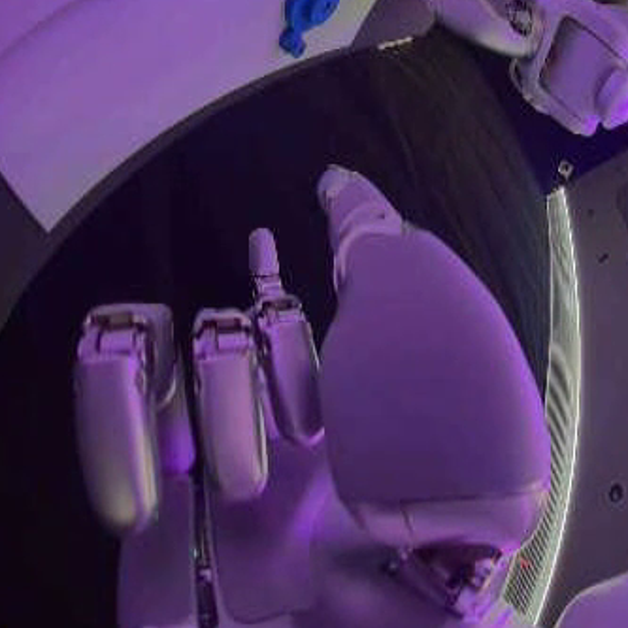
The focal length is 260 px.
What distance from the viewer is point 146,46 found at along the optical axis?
0.093m

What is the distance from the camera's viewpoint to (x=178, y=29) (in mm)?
100

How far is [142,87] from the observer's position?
0.374 ft

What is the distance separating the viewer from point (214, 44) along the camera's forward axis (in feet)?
0.435

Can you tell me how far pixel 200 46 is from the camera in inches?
4.93

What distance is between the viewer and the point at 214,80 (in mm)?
164

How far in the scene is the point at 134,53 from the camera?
0.091m

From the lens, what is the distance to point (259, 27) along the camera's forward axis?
0.488 ft

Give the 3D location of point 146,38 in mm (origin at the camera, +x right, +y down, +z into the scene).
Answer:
(-96, -117, 89)

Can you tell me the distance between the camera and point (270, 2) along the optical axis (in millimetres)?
133
